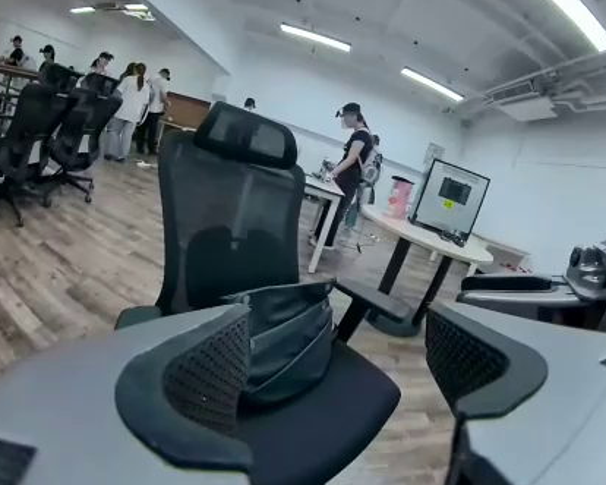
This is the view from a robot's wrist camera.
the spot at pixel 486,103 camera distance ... 2.6 meters
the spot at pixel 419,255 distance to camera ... 3.4 meters
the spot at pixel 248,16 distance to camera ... 3.1 meters
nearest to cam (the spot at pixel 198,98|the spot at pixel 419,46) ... the spot at pixel 419,46
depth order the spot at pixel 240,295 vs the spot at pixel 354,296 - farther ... the spot at pixel 354,296
